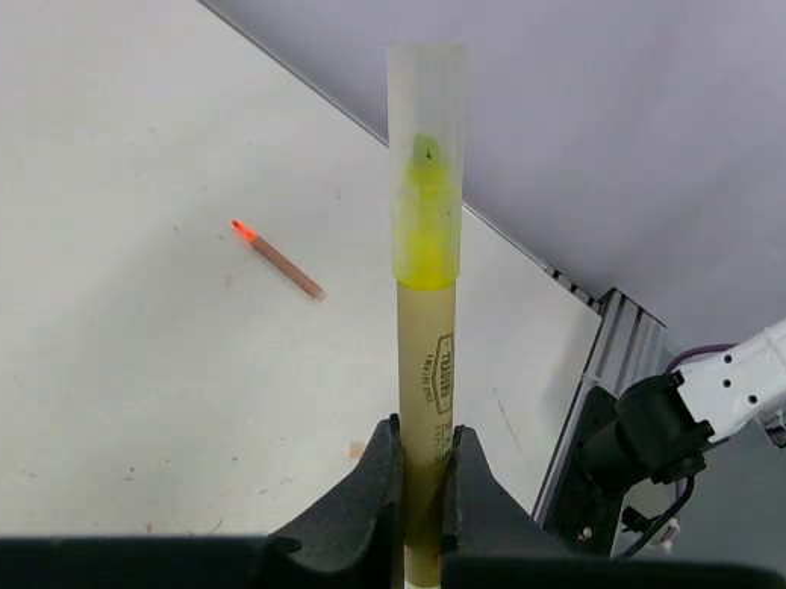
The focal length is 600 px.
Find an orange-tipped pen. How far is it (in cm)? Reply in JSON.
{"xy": [280, 261], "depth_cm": 54.3}
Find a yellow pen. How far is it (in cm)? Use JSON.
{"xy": [429, 356], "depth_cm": 11.0}
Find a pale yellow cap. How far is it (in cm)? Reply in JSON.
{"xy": [429, 91], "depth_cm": 8.9}
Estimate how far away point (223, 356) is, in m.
0.47
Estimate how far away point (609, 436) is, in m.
0.55
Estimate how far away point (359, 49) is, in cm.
71.3
